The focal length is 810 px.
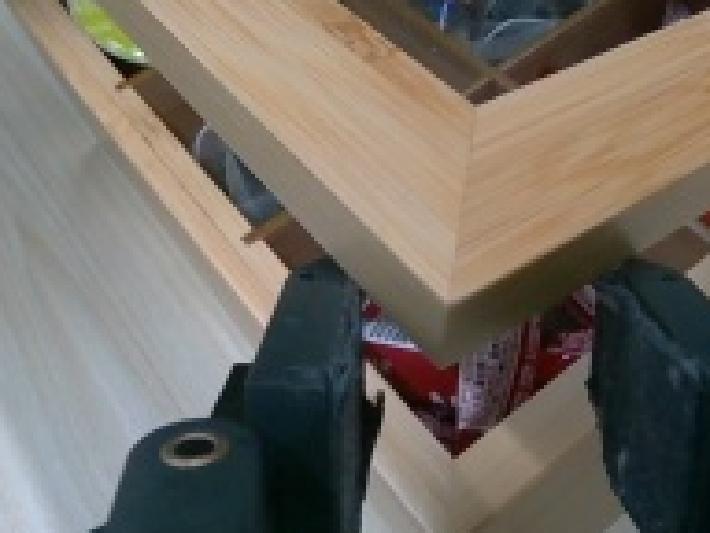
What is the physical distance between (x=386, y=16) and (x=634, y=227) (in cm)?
14.6

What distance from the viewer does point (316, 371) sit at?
0.238ft

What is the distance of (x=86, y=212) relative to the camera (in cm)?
29.9

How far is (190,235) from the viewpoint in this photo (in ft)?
0.600

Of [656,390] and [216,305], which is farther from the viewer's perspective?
[216,305]

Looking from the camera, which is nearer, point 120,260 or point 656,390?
point 656,390

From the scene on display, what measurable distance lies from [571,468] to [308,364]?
0.087m

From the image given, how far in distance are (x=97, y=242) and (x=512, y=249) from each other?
9.14 inches

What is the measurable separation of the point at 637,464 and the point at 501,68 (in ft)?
0.423

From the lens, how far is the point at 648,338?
0.079 m

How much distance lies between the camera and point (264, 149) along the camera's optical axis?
0.101 m

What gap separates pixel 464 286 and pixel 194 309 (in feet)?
0.638

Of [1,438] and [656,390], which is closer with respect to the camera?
[656,390]

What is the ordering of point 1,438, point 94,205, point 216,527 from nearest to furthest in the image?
point 216,527
point 1,438
point 94,205

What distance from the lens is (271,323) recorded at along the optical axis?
8.3 cm

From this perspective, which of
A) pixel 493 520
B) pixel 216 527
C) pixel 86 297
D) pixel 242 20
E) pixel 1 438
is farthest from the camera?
pixel 86 297

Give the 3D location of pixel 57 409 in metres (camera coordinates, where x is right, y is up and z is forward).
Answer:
(-0.091, -0.044, 0.253)

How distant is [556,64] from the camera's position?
0.653 ft

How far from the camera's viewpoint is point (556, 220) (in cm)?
8.5

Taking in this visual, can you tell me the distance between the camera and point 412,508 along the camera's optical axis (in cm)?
13.7

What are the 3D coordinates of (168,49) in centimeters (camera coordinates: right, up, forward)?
(-2.7, 3.2, 12.0)

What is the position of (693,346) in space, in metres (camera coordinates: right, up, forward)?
(0.033, -0.008, 0.075)
